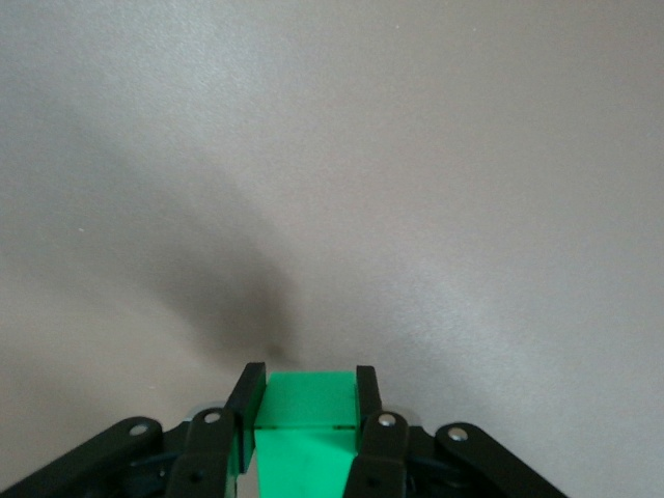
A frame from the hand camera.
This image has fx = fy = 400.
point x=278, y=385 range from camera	5.8 inches
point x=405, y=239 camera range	7.8 inches
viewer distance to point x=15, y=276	7.1 inches
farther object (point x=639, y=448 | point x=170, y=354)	point x=639, y=448
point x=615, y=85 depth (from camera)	7.9 inches
